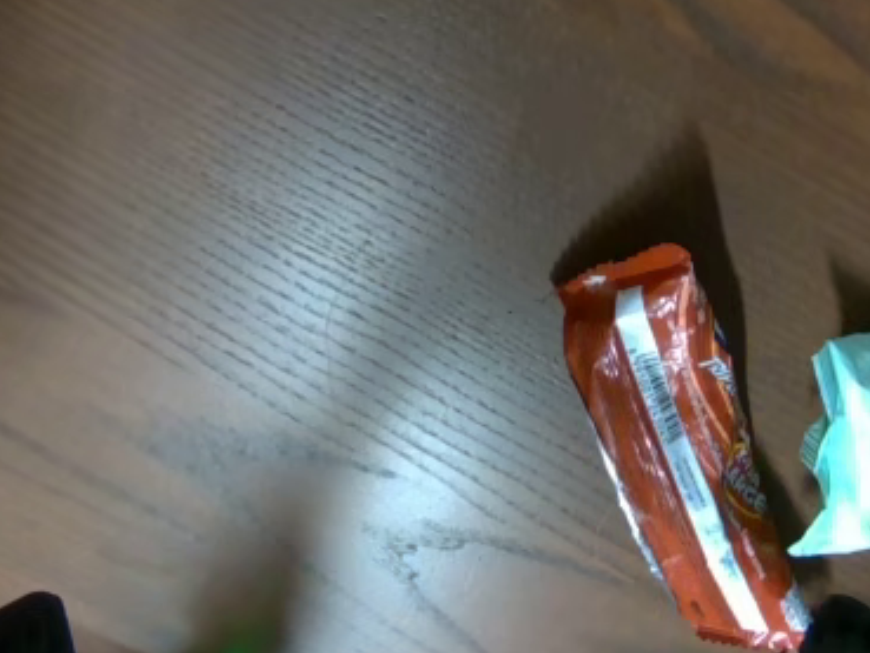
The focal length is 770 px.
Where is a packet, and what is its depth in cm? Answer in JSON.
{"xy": [649, 361], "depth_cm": 23.7}
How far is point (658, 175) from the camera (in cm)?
23.7
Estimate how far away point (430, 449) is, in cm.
29.5
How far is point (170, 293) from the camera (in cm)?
28.0
